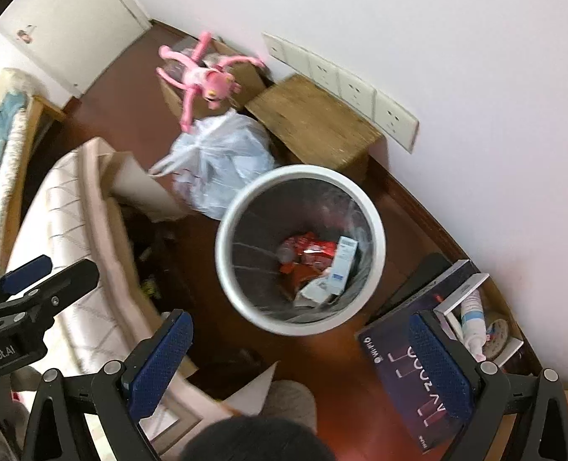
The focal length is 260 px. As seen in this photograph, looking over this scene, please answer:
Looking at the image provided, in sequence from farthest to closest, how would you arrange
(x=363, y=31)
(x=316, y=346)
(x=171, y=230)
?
(x=171, y=230)
(x=316, y=346)
(x=363, y=31)

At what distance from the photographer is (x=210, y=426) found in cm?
17.6

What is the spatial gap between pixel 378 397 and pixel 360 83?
665 millimetres

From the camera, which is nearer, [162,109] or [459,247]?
[459,247]

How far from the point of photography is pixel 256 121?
2.149ft

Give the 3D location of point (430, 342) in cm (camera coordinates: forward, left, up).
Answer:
(8.1, -5.6, -4.3)

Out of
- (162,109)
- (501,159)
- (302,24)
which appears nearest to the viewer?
(501,159)

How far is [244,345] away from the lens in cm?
60.8

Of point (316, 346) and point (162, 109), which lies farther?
point (162, 109)

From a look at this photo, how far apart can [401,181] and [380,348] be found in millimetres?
358

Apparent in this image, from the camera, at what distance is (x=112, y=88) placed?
1.304 metres

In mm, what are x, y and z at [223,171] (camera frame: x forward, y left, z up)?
(664, 161, 156)

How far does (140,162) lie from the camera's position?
3.061 ft

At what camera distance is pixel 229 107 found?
66.5 cm

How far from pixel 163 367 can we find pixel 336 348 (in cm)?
54.6

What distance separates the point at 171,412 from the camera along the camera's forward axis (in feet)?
0.769

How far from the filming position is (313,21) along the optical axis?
0.330 m

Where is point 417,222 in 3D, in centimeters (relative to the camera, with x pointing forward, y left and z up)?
(56.8, -32.3, 2.1)

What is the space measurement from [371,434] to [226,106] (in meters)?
0.948

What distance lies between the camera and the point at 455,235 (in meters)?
0.455

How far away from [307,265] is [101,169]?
521 mm

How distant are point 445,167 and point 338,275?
10.71 inches

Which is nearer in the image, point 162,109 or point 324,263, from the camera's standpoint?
point 324,263
